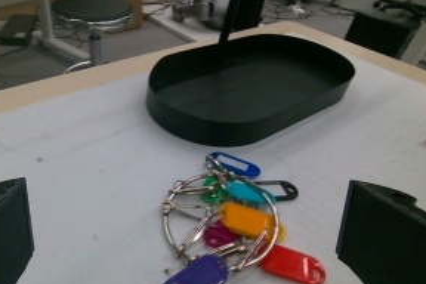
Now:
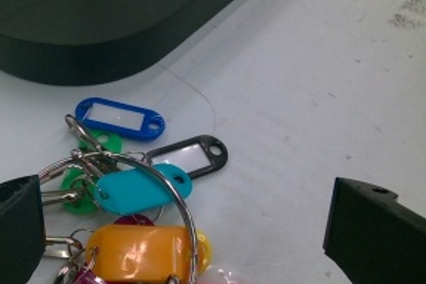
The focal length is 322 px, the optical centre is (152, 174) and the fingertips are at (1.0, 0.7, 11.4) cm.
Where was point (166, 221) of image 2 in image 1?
[261, 210]
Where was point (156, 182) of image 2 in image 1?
[256, 191]
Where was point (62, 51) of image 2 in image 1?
[205, 123]
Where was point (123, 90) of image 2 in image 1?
[235, 152]
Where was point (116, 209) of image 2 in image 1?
[235, 195]
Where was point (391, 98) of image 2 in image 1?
[416, 185]
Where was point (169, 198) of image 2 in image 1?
[263, 200]
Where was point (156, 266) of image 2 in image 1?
[255, 227]
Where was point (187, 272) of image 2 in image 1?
[271, 234]
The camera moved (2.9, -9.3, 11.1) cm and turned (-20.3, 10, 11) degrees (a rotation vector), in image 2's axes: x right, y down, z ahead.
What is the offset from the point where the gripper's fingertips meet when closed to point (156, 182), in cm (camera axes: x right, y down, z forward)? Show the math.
Match in image 1: (256, 191)
Lens distortion: small
With the camera's turn undone = (256, 191) rotated by (20.3, -10, -11) degrees = (191, 60)
Disparity in y = 60 - 182 = -122 px
Pixels from centre = 60 - 174 = -114 px
Depth = (focal length × move down - pixels from centre × move ahead) / disparity = (322 × (-9.3) - (-114) × 11.1) / (-122) = (-2994.6 - (-1265.4)) / (-122) = -1729.2 / (-122) = 14.2 cm
Right of the camera = (x - centre x) × depth / focal length = (156 - 152) × 14.2 / 322 = 0.2 cm
Down from the camera = (y - centre y) × depth / focal length = (182 - 174) × 14.2 / 322 = 0.4 cm
Offset = (right, down, depth) - fingertips = (0.2, 0.4, 14.2) - (1.0, 0.7, 11.4) = (-0.8, -0.3, 2.8) cm
Between the fingers? no
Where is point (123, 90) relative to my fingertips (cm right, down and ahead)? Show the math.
Match in image 1: (235, 152)
Lens distortion: small
With the camera's turn undone = (235, 152) rotated by (20.3, -10, -11) degrees = (164, 20)
Disparity in y = 20 - 90 = -70 px
Pixels from centre = 20 - 174 = -154 px
Depth = (focal length × move down - pixels from centre × move ahead) / disparity = (322 × (-9.3) - (-154) × 11.1) / (-70) = (-2994.6 - (-1709.4)) / (-70) = -1285.2 / (-70) = 18.4 cm
Right of the camera = (x - centre x) × depth / focal length = (123 - 152) × 18.4 / 322 = -1.7 cm
Down from the camera = (y - centre y) × depth / focal length = (90 - 174) × 18.4 / 322 = -4.8 cm
Offset = (right, down, depth) - fingertips = (-1.7, -4.8, 18.4) - (1.0, 0.7, 11.4) = (-2.7, -5.5, 7.0) cm
Between the fingers? no
